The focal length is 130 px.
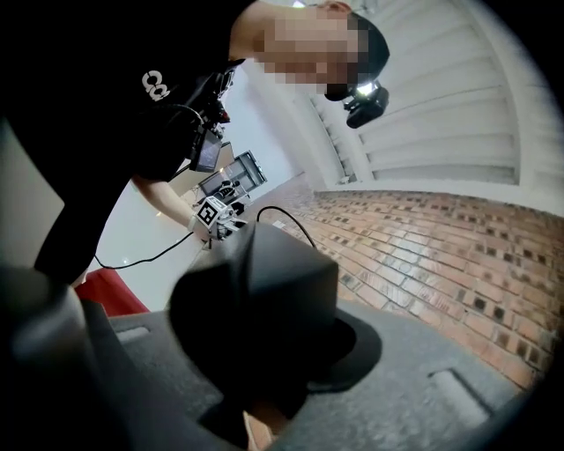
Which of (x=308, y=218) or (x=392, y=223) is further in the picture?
(x=308, y=218)

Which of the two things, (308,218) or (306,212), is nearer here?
(308,218)

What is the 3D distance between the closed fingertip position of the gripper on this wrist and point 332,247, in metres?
0.722

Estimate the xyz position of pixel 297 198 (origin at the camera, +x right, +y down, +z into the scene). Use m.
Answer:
(0.236, -0.479, 2.224)

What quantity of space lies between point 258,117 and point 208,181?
9.904 feet

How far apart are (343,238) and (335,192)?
978mm

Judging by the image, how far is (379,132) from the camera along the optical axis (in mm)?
1046

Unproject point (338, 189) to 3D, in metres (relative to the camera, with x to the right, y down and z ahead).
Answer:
(0.695, -0.465, 1.572)

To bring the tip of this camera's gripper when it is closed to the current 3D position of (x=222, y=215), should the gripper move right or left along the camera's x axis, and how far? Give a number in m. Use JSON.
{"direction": "left", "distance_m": 0.172}

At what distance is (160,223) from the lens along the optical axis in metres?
1.869

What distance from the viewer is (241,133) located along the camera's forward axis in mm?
4150

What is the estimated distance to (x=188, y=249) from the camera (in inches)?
90.22

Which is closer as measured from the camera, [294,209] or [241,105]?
[294,209]

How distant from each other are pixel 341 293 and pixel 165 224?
9.351ft

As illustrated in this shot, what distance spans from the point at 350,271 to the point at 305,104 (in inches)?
82.63

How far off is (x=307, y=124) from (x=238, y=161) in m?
3.942

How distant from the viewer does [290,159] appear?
4.826 metres

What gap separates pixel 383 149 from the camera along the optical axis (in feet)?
3.685

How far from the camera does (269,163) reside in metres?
4.701

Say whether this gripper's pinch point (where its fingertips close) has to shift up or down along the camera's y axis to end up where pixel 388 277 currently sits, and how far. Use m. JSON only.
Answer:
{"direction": "down", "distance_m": 0.146}

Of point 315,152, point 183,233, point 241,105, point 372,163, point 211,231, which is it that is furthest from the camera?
point 241,105

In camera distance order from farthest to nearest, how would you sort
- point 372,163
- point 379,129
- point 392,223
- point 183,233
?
1. point 183,233
2. point 372,163
3. point 379,129
4. point 392,223

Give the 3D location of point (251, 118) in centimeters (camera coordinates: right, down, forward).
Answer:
(-117.6, -400.3, 405.4)

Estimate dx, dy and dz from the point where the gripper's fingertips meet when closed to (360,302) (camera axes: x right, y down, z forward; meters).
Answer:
(0.289, 0.224, 0.302)

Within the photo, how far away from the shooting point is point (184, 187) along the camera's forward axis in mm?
2474

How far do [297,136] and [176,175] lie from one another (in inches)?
84.86

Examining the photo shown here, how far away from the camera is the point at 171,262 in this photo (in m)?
1.653
